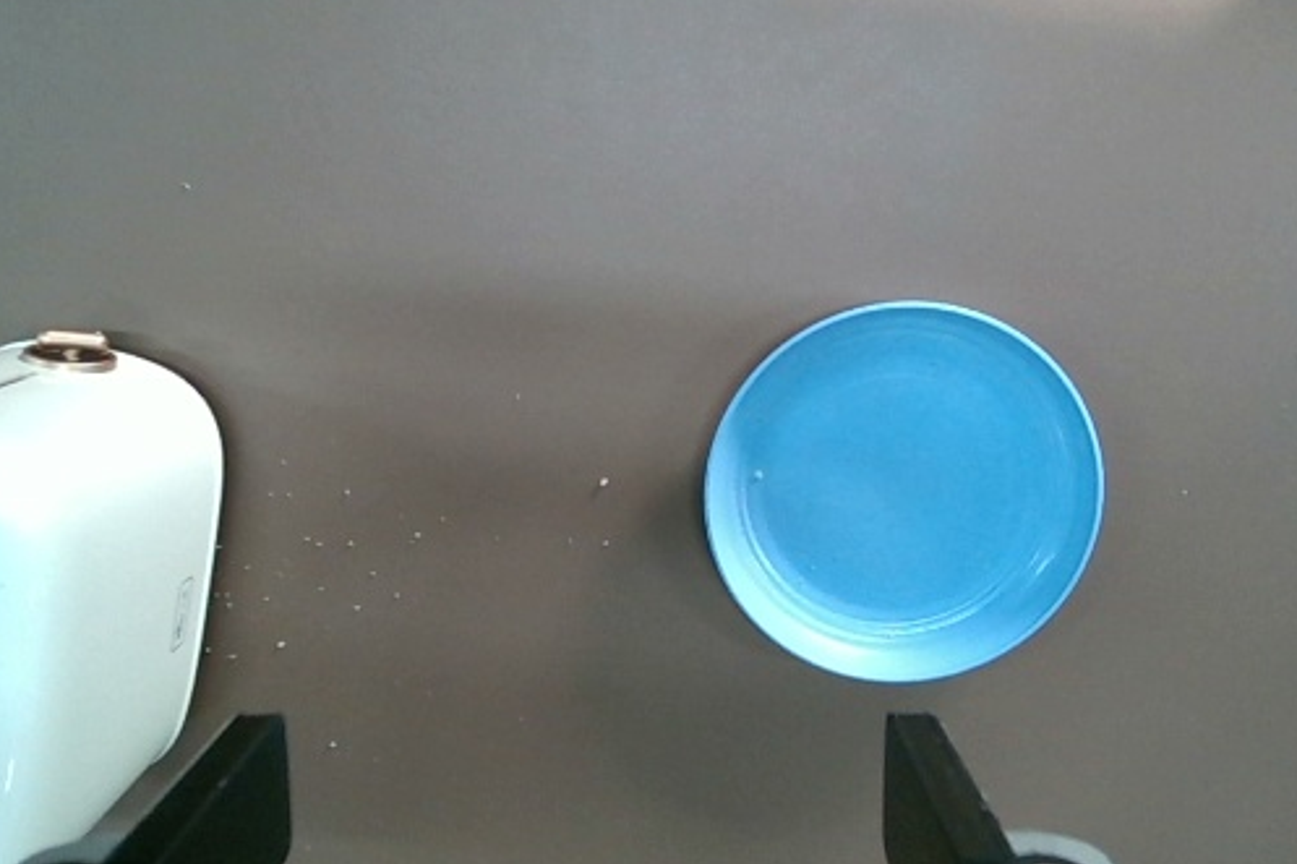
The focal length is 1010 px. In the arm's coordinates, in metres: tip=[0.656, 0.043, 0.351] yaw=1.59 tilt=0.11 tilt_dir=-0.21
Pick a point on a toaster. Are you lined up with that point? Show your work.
Toaster: pixel (3, 630)
Going straight down, the gripper lands at: (650, 335)
Gap right in the picture ≈ -0.240 m
Gap up in the picture ≈ -0.076 m
Picture right, in the arm's axes = (cos(yaw), sin(yaw)) = (cos(1.59), sin(1.59)) = (-0.019, 1.000)
Picture up, in the arm's axes = (-sin(yaw), cos(yaw)) = (-1.000, -0.019)
Move = gap right * picture right + gap up * picture up = -0.240 * (-0.019, 1.000) + (-0.076) * (-1.000, -0.019) = (0.081, -0.239) m
Goal = tip + move = (0.656, 0.043) + (0.081, -0.239) = (0.737, -0.196) m
Length of the move = sqrt(0.081^2 + (-0.239)^2) = 0.252 m
Lined up (within 0.02 m)? 0.252 >= 0.02, so no
